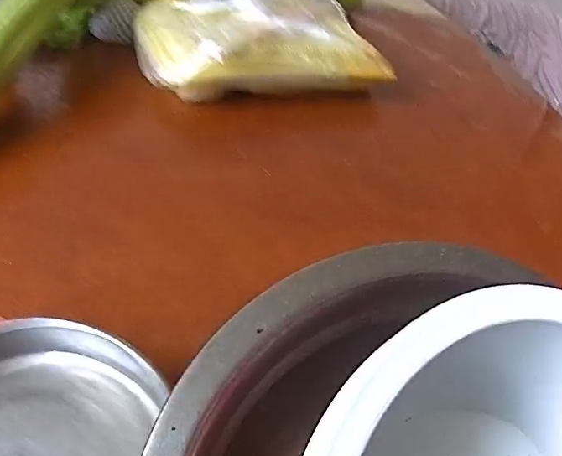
how far away is the spot at column 462, row 427 from the spot at column 559, row 48
Measure in centimeters. A rough figure will do. Leave out the unit. 140
how far away is the spot at column 16, row 292 from the spot at column 7, row 241
Measure in centimeters. A rough figure will do. Leave out the unit. 4
how far away is the spot at column 561, row 69 from the spot at column 267, row 123
Measure in centimeters. A rough figure will do. Leave out the unit. 116
